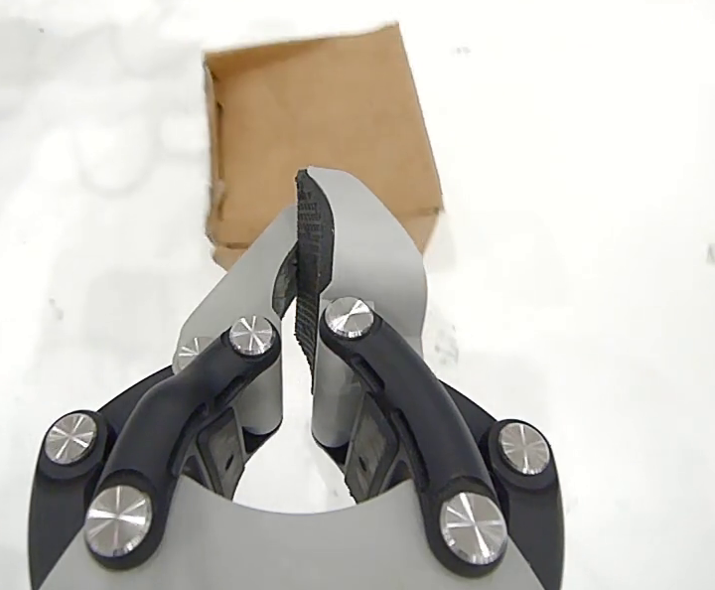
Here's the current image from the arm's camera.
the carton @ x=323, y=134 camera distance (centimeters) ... 17
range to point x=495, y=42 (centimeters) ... 26
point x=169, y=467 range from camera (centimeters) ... 7
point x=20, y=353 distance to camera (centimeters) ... 24
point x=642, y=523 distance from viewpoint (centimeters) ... 21
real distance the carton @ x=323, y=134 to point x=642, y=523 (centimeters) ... 20
